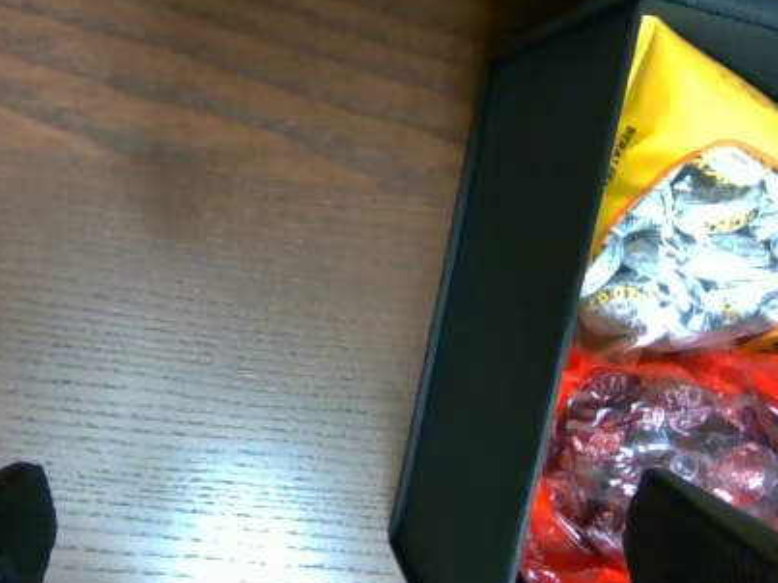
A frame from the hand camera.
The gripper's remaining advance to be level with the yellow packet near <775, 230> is 88 mm.
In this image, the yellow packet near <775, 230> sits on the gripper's right.
